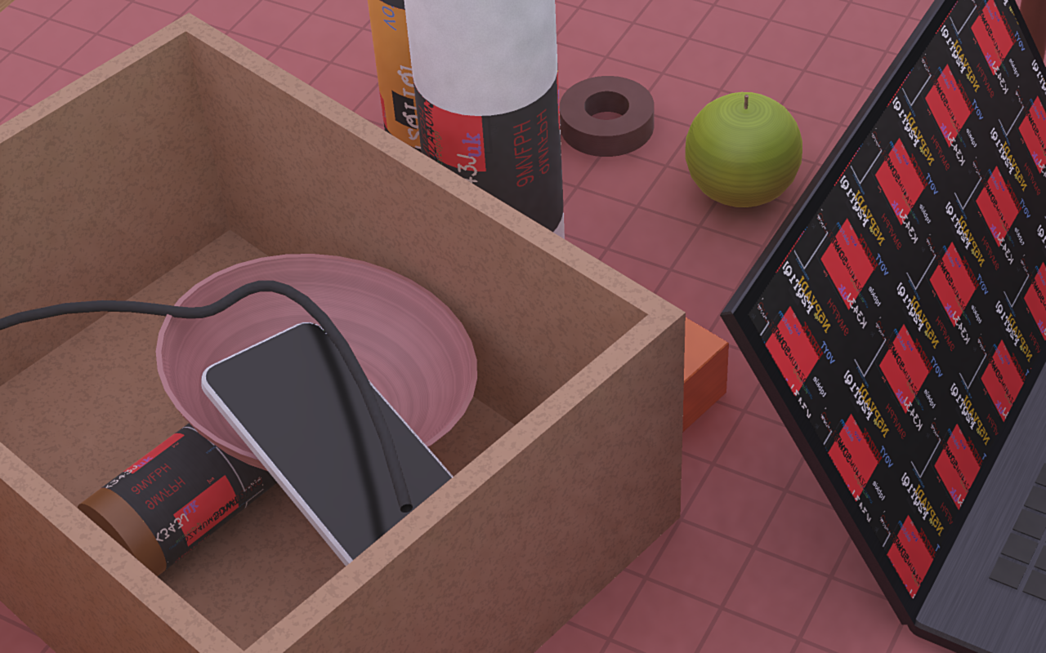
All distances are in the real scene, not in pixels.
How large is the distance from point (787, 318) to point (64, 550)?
37.3 centimetres

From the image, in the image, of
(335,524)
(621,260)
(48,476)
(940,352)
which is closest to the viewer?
(335,524)

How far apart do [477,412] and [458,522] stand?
0.839ft

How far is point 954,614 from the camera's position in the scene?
98.6 cm

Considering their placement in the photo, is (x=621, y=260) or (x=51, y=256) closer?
(x=51, y=256)

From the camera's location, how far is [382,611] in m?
0.848

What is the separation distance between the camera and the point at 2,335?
1.128 meters

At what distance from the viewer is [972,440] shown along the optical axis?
104.0 centimetres

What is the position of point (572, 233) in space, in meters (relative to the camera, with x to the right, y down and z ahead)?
(0.033, -0.063, 1.226)

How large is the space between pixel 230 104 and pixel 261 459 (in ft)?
0.932

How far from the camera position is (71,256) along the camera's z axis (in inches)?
44.89

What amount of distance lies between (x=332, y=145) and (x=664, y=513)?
0.289 meters

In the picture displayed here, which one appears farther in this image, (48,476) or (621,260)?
(621,260)

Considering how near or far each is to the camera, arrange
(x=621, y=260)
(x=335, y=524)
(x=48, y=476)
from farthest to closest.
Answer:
(x=621, y=260), (x=48, y=476), (x=335, y=524)

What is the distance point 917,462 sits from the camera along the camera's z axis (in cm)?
99.8

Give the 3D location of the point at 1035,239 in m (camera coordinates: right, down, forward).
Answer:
(0.313, -0.053, 1.112)

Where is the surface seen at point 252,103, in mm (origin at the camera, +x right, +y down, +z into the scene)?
(-165, -136, 1111)

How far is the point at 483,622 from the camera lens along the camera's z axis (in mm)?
932

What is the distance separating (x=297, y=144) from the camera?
1100 millimetres

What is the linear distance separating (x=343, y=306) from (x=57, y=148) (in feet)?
0.641

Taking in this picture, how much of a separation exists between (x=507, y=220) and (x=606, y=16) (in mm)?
448

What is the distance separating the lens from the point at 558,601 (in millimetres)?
987

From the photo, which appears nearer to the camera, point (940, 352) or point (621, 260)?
point (940, 352)
